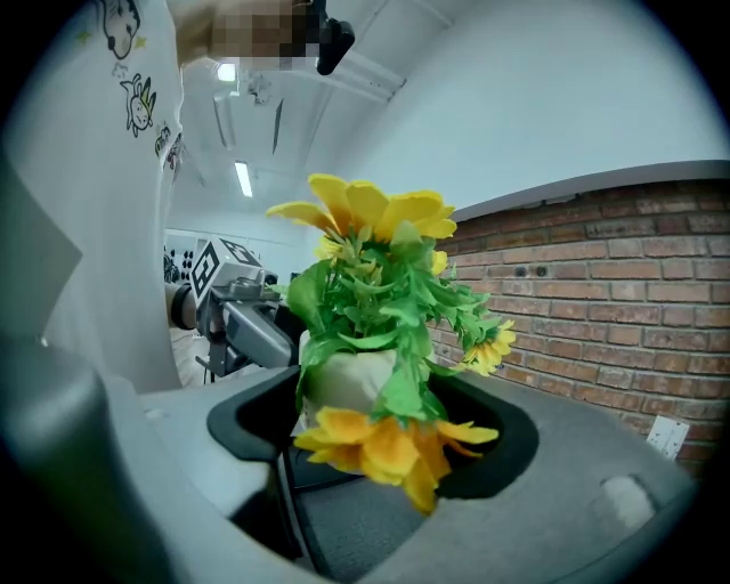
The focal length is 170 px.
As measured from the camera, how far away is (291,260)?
3.99 m

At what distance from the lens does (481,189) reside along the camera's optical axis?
47.6cm

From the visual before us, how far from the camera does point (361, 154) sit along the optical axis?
4.683 feet

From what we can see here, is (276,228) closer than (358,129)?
No

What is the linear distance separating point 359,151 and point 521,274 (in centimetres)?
175.6

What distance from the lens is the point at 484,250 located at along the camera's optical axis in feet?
1.94

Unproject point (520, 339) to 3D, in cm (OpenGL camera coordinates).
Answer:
(51.7, -17.2, -44.6)

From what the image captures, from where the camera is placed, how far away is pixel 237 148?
184.5cm

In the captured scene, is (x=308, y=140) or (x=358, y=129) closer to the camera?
(x=358, y=129)

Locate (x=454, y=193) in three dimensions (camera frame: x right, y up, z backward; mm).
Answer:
(346, 366, -577)

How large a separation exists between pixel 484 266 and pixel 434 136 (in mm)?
684

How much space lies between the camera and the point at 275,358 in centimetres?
10.9

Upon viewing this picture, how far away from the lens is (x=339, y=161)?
2.05 metres

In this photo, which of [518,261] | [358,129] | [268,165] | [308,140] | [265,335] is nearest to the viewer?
[265,335]

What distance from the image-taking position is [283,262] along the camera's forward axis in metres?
3.88

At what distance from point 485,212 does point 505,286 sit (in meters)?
0.28

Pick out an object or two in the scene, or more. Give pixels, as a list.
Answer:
- flowers (388,444)

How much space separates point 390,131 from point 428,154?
1.954 feet
